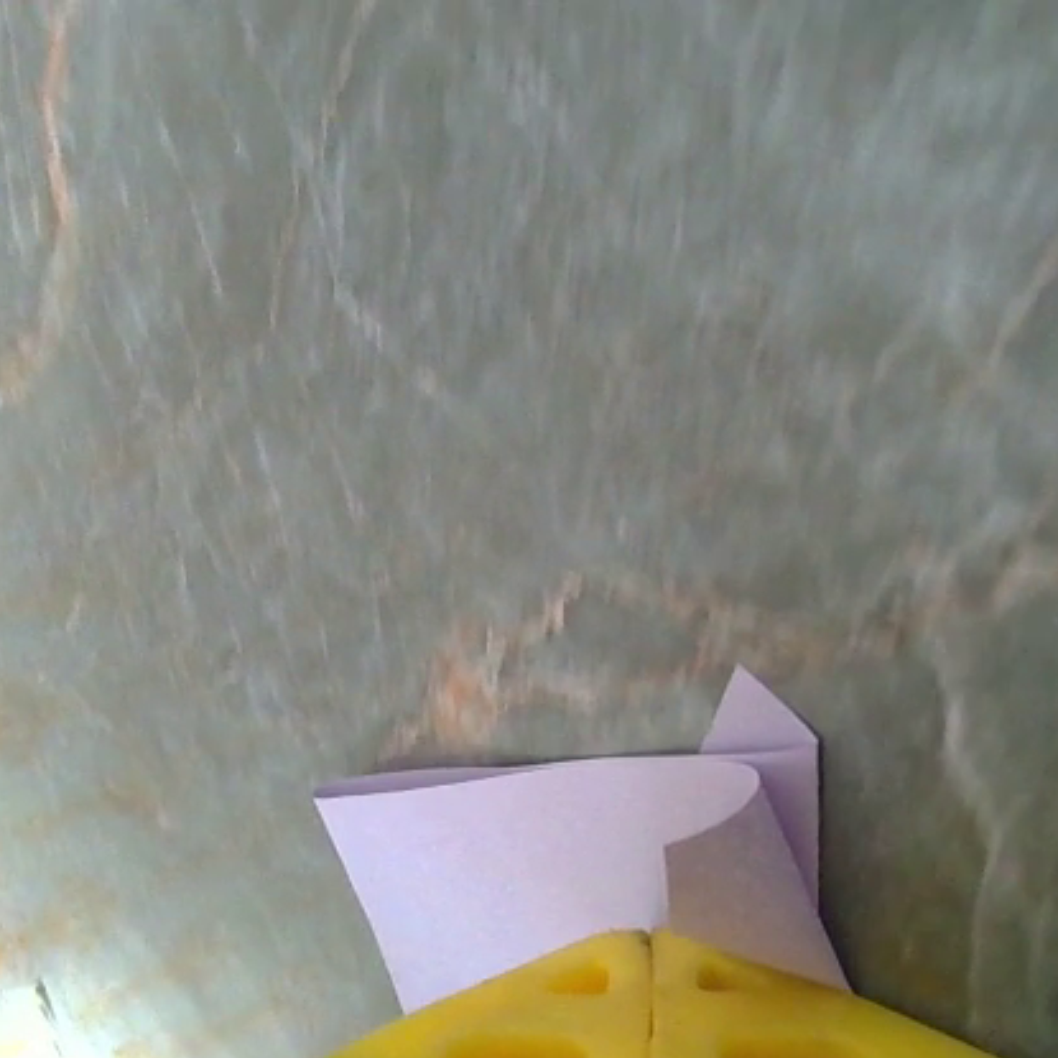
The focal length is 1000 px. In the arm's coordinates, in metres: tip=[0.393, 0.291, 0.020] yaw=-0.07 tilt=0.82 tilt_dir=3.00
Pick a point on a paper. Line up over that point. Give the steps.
Paper: at (521, 855)
Going straight down, the gripper lands at: (669, 974)
Error right in the image ≈ -0.020 m
Error up in the image ≈ 0.004 m
Image right, in the arm's axes = (cos(yaw), sin(yaw)) = (cos(-0.07), sin(-0.07)) = (0.998, -0.070)
Image up, in the arm's axes = (-sin(yaw), cos(yaw)) = (0.070, 0.998)
Move = error right × image right + error up × image up = -0.020 × (0.998, -0.070) + 0.004 × (0.070, 0.998) = (-0.020, 0.005) m
Target = tip + move = (0.393, 0.291) + (-0.020, 0.005) = (0.373, 0.296) m
Distance to move = √((-0.020)² + 0.005²) = 0.021 m
Lined up to begin with (within 0.02 m)? 0.021 ≥ 0.02, so no
